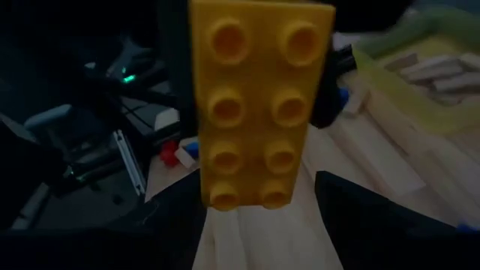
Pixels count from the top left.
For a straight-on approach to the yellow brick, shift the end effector 6 millimeters left and 40 millimeters up.
